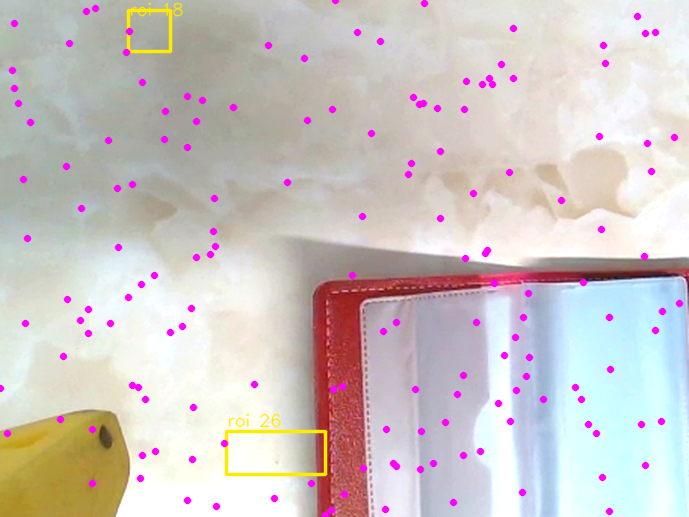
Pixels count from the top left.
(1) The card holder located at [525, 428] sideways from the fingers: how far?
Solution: 36 millimeters to the right.
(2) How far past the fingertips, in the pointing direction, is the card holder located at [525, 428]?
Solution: 85 millimeters.
